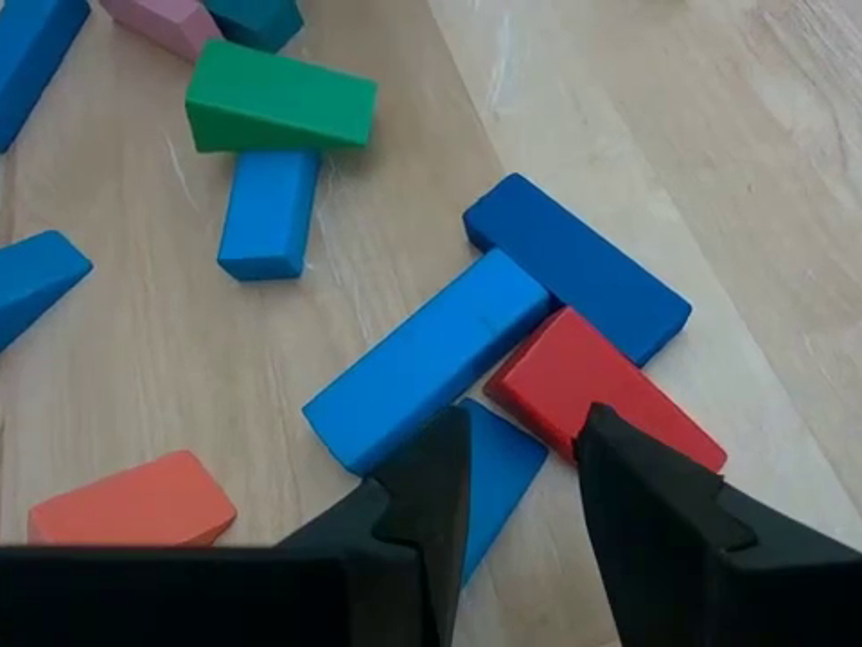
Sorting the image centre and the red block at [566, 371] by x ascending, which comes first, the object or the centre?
the centre

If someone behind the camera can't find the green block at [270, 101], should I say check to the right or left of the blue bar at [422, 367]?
left

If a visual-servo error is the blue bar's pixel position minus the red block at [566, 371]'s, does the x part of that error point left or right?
left

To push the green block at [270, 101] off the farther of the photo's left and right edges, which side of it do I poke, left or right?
left

